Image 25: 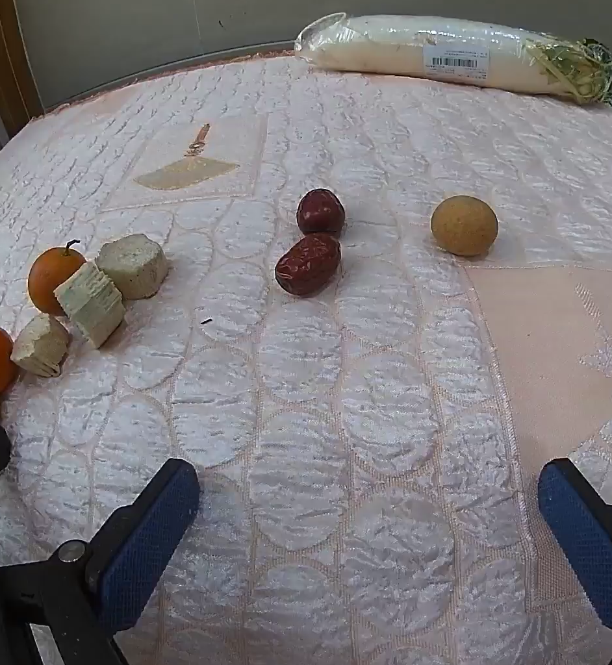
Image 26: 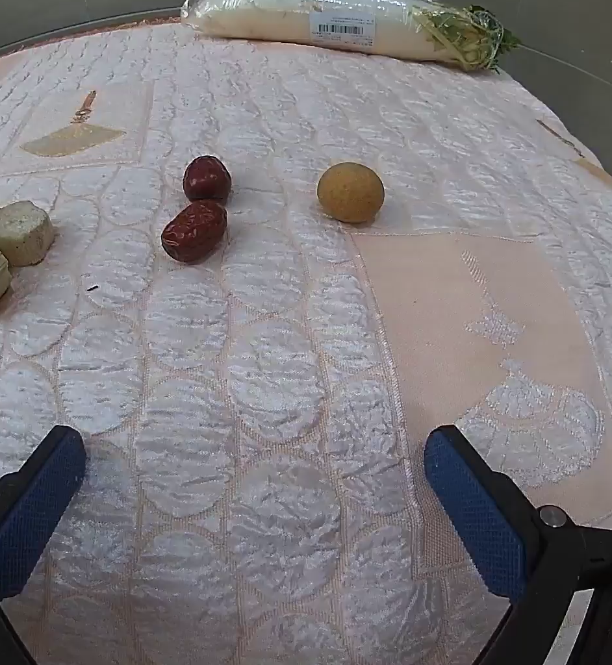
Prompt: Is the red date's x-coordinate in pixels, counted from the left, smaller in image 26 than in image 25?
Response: yes

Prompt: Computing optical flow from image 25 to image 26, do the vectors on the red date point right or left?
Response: left

